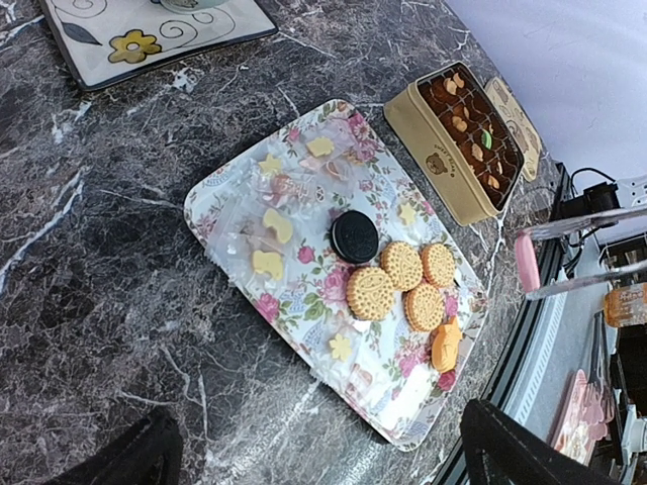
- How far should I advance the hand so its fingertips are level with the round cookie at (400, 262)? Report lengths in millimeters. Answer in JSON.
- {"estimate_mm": 220}
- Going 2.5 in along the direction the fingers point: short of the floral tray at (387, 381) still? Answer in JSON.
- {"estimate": true}
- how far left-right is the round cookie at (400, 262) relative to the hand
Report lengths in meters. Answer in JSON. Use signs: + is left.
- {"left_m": -0.076}
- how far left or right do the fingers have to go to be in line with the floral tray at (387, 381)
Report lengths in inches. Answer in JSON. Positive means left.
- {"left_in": -2.4}
